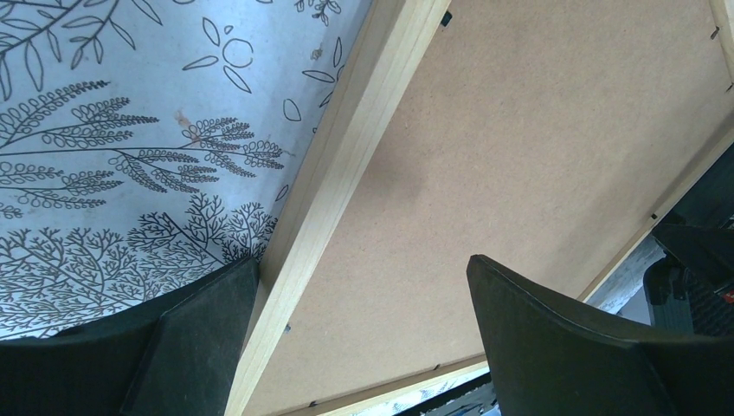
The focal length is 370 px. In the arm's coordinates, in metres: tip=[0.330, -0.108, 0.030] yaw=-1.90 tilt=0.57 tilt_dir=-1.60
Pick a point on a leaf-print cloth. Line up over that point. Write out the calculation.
Leaf-print cloth: at (166, 94)
Where the gripper would land: (344, 235)
Error right in the picture ≈ -0.047 m
Error up in the picture ≈ 0.070 m
Picture right, in the arm's axes = (cos(yaw), sin(yaw)) = (cos(-1.90), sin(-1.90)) = (-0.323, -0.946)
Picture up, in the arm's axes = (-sin(yaw), cos(yaw)) = (0.946, -0.323)
Move = error right · picture right + error up · picture up = -0.047 · (-0.323, -0.946) + 0.070 · (0.946, -0.323) = (0.081, 0.022) m
Target = tip + move = (0.330, -0.108) + (0.081, 0.022) = (0.411, -0.086) m
Distance to move = √(0.081² + 0.022²) = 0.084 m
Lined up to begin with (within 0.02 m)? 0.084 ≥ 0.02, so no
